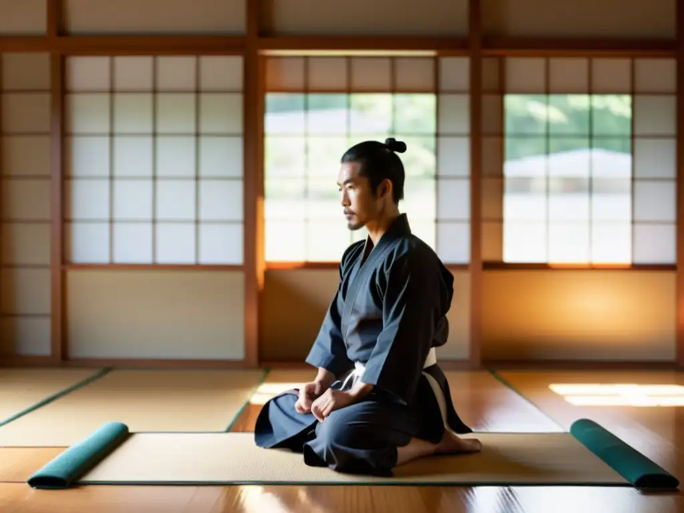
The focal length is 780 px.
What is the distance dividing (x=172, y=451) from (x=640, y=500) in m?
1.64

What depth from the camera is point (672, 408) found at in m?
3.88

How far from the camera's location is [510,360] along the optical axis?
17.3ft

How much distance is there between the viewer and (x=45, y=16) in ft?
17.0

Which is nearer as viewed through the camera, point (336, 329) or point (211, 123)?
point (336, 329)

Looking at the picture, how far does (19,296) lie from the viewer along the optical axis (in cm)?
529

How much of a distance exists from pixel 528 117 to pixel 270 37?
1830mm

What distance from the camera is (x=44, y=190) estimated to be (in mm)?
5258

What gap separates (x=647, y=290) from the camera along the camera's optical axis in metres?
5.29

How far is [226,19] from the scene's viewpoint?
5168mm

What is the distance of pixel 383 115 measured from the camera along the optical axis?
17.6 feet

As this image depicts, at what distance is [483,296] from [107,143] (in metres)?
2.75

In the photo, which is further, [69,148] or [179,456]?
[69,148]

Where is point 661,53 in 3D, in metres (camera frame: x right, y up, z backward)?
(2.14, 1.36, -5.21)

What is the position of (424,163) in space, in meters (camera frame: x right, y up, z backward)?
(0.57, 0.64, -5.36)

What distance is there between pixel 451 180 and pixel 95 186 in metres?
2.41

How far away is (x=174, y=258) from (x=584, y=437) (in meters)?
3.11

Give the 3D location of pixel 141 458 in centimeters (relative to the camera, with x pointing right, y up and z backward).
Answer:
(-72, -73, -281)

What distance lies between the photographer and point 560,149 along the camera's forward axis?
5.36 meters

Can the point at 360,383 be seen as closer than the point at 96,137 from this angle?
Yes

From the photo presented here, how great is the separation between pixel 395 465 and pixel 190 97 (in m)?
3.34
